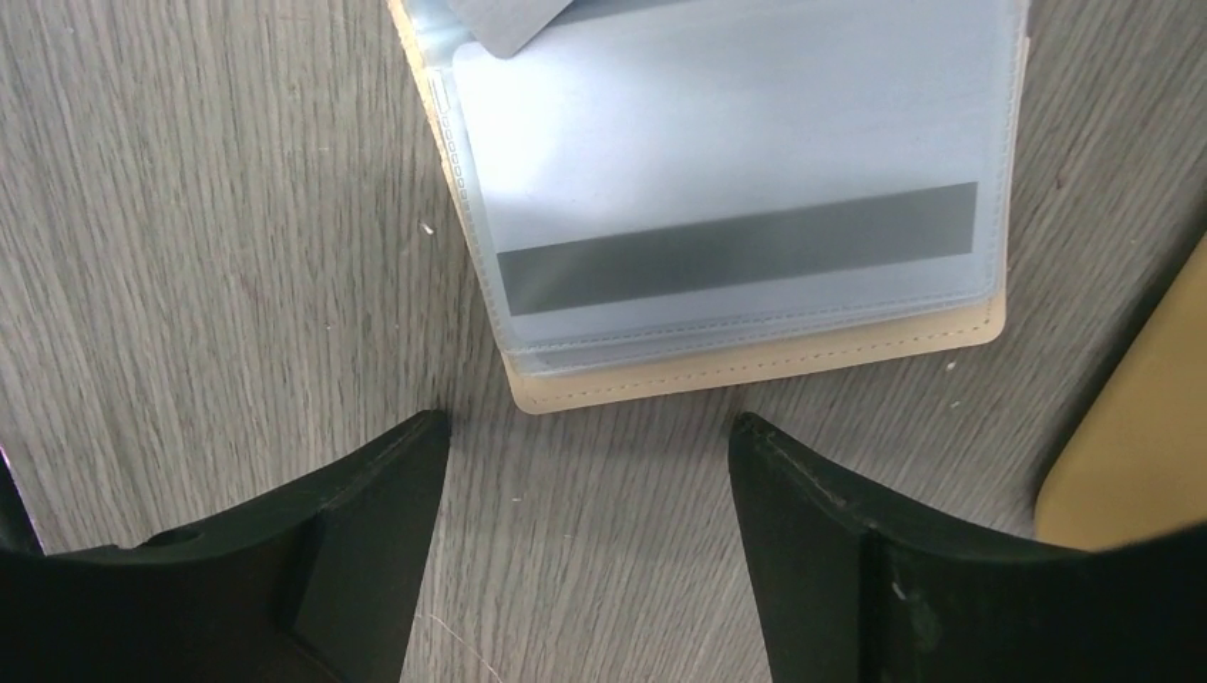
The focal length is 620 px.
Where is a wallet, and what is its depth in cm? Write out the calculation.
Position in the image: (726, 164)
Edge pixels: (456, 206), (1008, 206)
Apparent size = 1008 - 456 = 552 px
Real size ~ 9.6 cm
Depth = focal length * real size / apparent size = 620 * 9.6 / 552 = 10.8 cm
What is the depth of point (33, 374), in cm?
14.4
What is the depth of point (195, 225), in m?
0.125
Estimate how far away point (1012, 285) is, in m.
0.128
